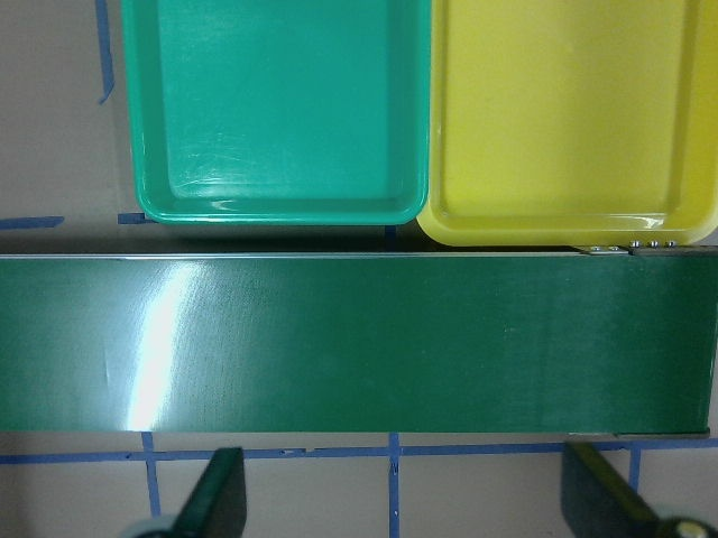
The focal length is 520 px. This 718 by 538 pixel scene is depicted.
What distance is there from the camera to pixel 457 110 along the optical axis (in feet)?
1.482

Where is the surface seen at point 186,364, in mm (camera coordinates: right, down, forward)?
(-144, 79, 431)

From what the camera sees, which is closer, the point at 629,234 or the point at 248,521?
the point at 629,234

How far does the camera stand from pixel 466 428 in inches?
17.03

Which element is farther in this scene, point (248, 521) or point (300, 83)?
point (248, 521)

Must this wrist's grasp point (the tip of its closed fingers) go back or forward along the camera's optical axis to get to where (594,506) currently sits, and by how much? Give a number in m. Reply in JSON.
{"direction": "back", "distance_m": 0.036}

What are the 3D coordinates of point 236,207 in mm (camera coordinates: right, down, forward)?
(-111, -54, 462)

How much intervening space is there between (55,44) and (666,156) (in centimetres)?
54.1

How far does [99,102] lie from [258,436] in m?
0.343

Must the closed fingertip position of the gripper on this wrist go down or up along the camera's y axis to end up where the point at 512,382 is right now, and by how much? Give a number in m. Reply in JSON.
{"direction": "down", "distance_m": 0.035}

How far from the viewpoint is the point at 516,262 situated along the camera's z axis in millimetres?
409

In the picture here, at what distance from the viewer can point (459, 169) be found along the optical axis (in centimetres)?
46.1

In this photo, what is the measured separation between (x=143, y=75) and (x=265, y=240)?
0.172 meters

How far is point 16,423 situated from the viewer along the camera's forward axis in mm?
442

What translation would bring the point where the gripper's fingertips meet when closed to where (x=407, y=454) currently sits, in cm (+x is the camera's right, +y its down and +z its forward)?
(3.4, 12.6, 35.6)

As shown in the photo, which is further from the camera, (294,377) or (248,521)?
(248,521)

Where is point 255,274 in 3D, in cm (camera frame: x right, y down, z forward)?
(-8.5, 0.4, 41.6)

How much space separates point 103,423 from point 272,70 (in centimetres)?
33.3

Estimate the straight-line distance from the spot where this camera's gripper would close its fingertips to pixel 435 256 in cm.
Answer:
26.4

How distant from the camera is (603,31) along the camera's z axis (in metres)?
0.438

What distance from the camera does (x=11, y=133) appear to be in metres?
0.464

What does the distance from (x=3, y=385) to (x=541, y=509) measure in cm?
51.2

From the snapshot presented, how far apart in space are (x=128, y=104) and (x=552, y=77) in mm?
368

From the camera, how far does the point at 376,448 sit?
516mm

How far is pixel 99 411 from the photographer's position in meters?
0.440

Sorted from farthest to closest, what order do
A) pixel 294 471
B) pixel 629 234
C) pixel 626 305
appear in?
1. pixel 294 471
2. pixel 629 234
3. pixel 626 305

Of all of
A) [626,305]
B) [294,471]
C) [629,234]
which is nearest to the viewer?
[626,305]
